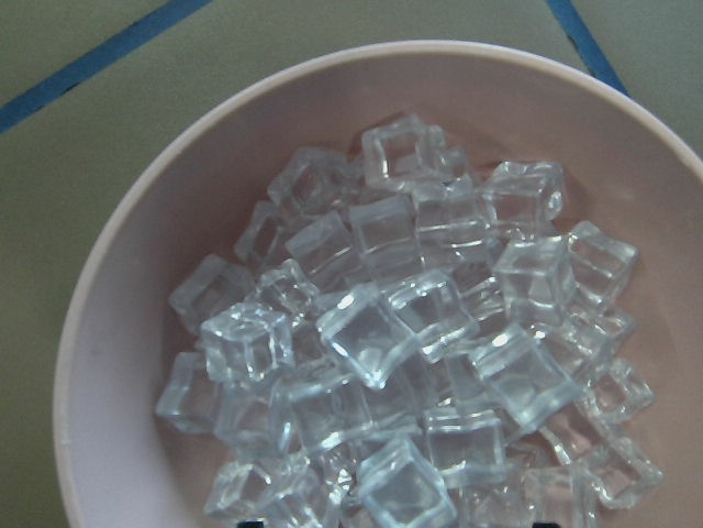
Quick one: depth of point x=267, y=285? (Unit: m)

0.180

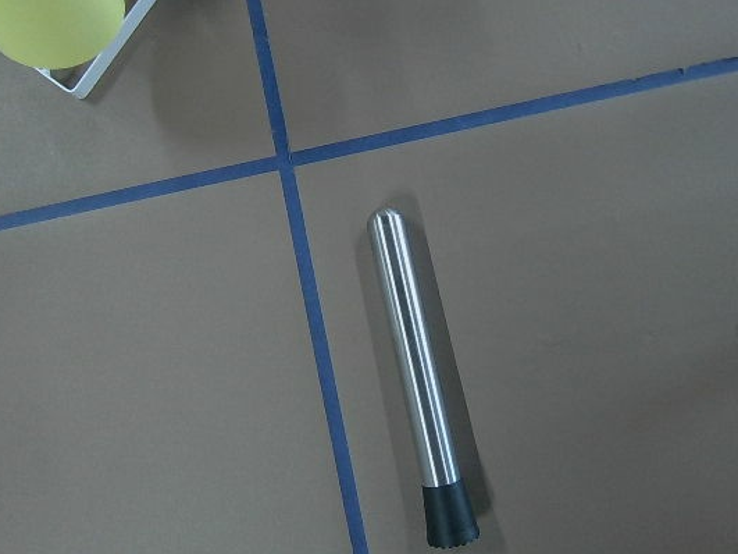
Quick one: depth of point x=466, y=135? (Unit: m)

0.421

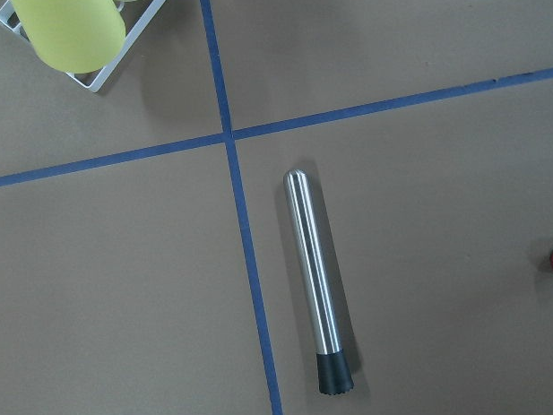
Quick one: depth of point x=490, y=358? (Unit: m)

0.389

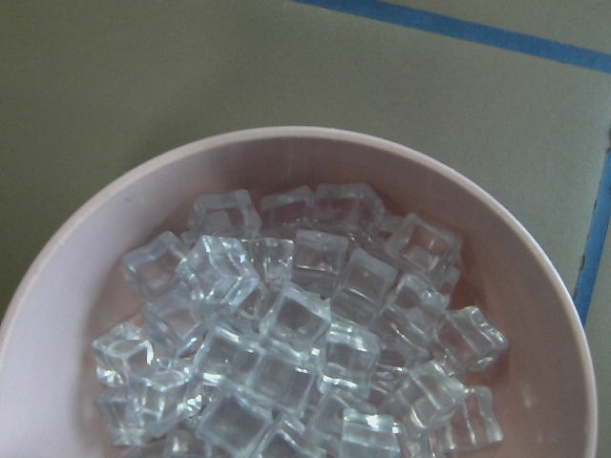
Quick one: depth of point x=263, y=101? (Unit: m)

0.237

